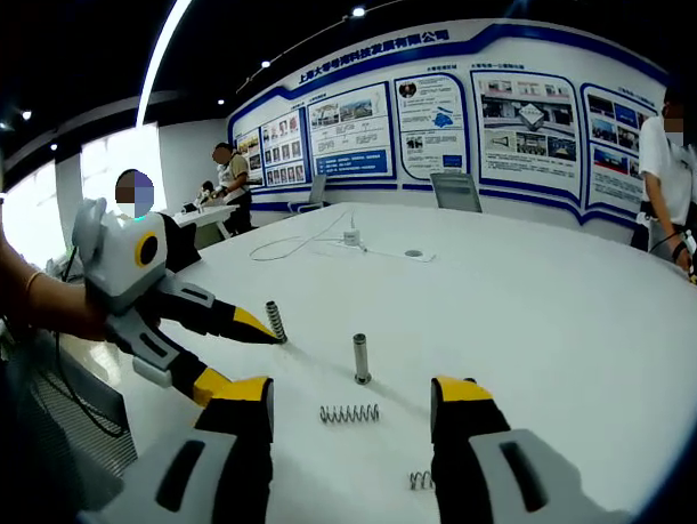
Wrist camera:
hey which is further back, the spot at pixel x=275, y=139 or the spot at pixel x=495, y=147
The spot at pixel x=275, y=139
What's the z-distance of the spot at pixel x=309, y=82 from the camera in m? Roughly is fine.
Around 2.4 metres
Camera-to-spot at pixel x=496, y=244 range in m? Roughly is fine.
Around 0.6 metres
Please compare the spot at pixel x=447, y=156 and the spot at pixel x=535, y=380 and say which is nearer to the camera.
The spot at pixel x=535, y=380
